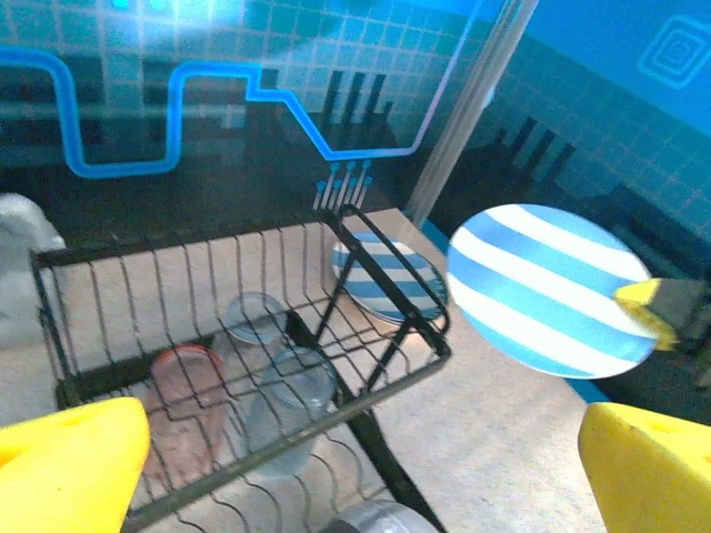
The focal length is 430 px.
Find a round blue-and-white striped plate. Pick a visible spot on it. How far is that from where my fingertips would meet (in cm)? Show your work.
Where the fingertips would meet: pixel (361, 424), depth ~ 9.3 cm
Round blue-and-white striped plate: pixel (534, 271), depth ~ 43.4 cm
Ahead = object depth - fingertip depth = 43.4 - 9.3 = 34.1 cm
Right of the fingertips ~ 17.9 cm
Down from the fingertips ~ -2.9 cm
Distance = sqrt(ahead**2 + right**2 + down**2) = sqrt(34.1**2 + 17.9**2 + (-2.9)**2) = 38.6 cm
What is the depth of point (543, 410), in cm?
67.9
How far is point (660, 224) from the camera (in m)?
0.64
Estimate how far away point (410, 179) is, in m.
0.93
